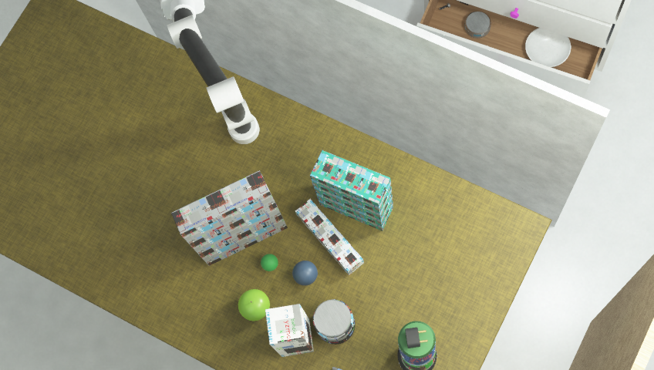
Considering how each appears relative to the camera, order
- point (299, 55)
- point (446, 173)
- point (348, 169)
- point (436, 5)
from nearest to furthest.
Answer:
1. point (348, 169)
2. point (446, 173)
3. point (299, 55)
4. point (436, 5)

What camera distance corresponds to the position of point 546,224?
227.4 centimetres

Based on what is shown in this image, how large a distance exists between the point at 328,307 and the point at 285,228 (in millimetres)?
248

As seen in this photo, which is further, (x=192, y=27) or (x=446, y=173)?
(x=446, y=173)

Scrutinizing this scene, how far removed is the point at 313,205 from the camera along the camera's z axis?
2.30m

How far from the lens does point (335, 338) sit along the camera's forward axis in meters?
2.16

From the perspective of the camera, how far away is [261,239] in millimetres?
2316

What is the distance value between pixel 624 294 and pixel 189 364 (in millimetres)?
1351

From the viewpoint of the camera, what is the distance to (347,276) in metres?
2.28

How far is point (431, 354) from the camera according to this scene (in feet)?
6.59

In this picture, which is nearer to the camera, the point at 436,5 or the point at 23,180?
the point at 23,180

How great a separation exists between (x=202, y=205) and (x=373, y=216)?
39.2 cm

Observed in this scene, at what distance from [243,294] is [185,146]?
40.7cm

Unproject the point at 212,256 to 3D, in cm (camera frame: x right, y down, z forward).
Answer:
(-25.8, 16.1, 226.5)

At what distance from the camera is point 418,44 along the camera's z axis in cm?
236.0

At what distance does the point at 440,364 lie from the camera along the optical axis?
7.226 ft

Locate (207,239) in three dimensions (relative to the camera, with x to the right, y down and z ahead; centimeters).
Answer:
(-25.5, 11.6, 214.7)
